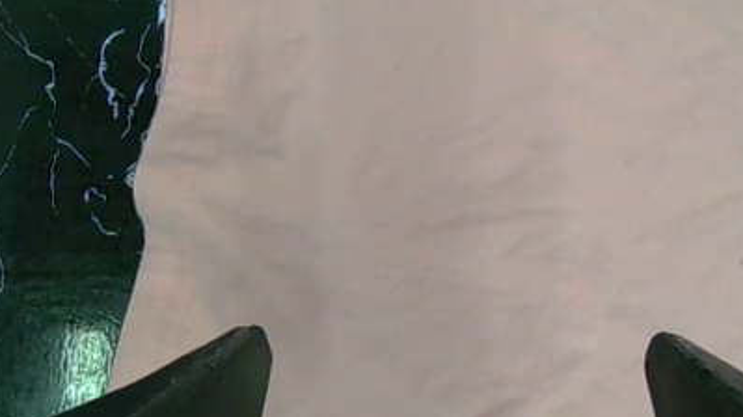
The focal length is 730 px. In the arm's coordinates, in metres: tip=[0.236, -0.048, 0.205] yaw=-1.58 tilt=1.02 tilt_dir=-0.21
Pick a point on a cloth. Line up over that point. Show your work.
Cloth: at (544, 86)
Going straight down, the gripper lands at: (327, 346)
Gap right in the picture ≈ 0.108 m
Gap up in the picture ≈ 0.137 m
Picture right, in the arm's axes = (cos(yaw), sin(yaw)) = (cos(-1.58), sin(-1.58)) = (-0.009, -1.000)
Picture up, in the arm's axes = (-sin(yaw), cos(yaw)) = (1.000, -0.009)
Move = gap right * picture right + gap up * picture up = 0.108 * (-0.009, -1.000) + 0.137 * (1.000, -0.009) = (0.136, -0.109) m
New position = tip + move = (0.236, -0.048) + (0.136, -0.109) = (0.372, -0.157) m
Distance to move = sqrt(0.136^2 + (-0.109)^2) = 0.174 m
Lined up to begin with (within 0.02 m)? 0.174 >= 0.02, so no
